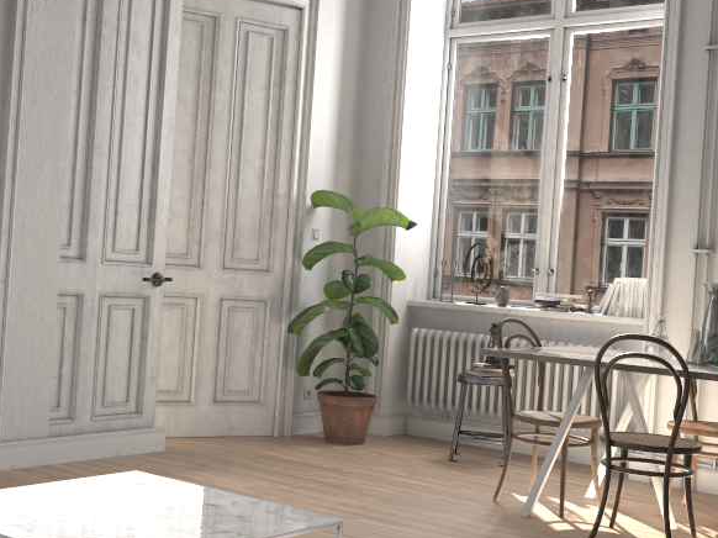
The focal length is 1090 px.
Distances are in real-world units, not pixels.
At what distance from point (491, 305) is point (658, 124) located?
178 cm

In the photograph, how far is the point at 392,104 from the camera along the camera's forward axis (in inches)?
298

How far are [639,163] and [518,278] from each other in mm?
1118

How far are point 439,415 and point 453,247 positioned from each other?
3.94 feet

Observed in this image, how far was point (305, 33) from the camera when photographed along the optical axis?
23.6ft

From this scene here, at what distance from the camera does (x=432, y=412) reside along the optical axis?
762 cm

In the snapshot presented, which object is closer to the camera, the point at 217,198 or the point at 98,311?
the point at 98,311

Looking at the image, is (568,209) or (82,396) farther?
(568,209)

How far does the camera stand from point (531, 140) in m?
7.54

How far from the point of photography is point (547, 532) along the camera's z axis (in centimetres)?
491

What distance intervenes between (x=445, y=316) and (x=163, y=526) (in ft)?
16.0

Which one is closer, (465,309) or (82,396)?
(82,396)

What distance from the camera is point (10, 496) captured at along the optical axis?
3060 mm

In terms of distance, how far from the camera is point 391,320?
23.4 feet

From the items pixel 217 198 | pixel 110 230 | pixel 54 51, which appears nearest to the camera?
pixel 54 51

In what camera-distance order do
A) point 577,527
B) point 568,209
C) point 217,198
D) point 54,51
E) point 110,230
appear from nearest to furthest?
point 577,527
point 54,51
point 110,230
point 217,198
point 568,209

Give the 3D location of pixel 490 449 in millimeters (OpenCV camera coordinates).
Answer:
(864, 1192, 7258)

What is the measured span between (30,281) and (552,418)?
270 cm

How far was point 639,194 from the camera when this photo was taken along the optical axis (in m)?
7.08

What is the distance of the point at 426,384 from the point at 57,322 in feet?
8.97

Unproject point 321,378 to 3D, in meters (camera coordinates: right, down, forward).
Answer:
(-0.26, 0.75, 7.53)

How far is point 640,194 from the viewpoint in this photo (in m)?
7.08

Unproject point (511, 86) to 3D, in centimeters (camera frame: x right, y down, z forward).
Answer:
(106, -126, 764)
